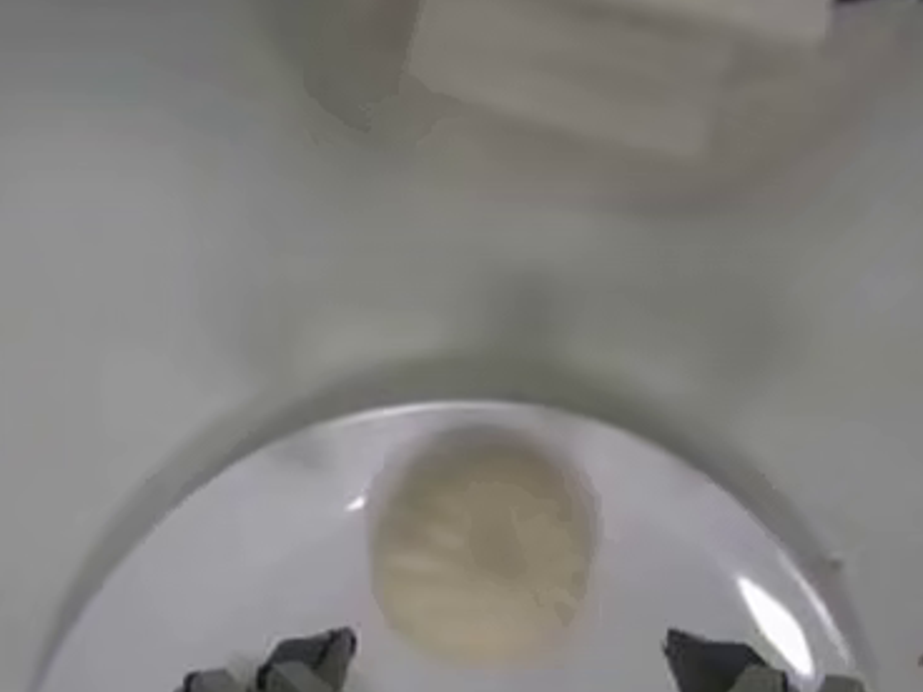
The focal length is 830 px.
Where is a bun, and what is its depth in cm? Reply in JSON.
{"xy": [482, 540], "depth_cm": 28.3}
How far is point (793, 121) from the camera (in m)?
0.363
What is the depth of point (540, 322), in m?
0.340
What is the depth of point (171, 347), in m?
0.326
